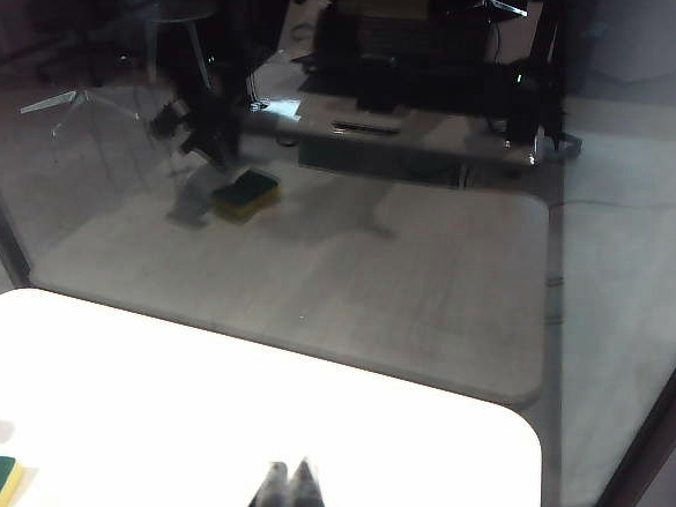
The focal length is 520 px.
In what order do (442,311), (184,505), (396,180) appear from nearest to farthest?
(184,505)
(442,311)
(396,180)

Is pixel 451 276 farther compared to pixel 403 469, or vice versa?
pixel 451 276

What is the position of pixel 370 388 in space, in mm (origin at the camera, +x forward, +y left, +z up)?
(603, -37, -156)

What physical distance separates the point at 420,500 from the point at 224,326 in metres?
0.322

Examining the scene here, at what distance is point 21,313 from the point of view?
696 mm

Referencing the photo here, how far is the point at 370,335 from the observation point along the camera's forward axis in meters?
0.671

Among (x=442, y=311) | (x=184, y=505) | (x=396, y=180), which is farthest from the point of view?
(x=396, y=180)

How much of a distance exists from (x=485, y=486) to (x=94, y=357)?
1.529ft

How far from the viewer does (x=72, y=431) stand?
0.556 metres

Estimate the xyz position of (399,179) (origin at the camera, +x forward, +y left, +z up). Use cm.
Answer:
(98.8, -11.5, 13.9)

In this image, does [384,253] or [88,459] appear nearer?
[88,459]

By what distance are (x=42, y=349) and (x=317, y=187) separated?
20.08 inches

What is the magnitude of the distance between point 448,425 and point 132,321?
41.6 cm

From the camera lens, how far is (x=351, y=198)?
934mm

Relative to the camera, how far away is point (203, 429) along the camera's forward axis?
0.560 metres

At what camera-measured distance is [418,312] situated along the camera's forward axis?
2.317ft

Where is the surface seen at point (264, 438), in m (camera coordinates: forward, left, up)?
(0.551, 0.078, -0.194)

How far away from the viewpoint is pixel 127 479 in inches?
20.24

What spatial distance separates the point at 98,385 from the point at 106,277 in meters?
0.201

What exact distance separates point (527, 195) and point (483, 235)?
0.161 meters

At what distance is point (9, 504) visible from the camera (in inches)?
19.39

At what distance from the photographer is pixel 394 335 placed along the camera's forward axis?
0.671m

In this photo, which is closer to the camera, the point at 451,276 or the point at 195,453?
the point at 195,453
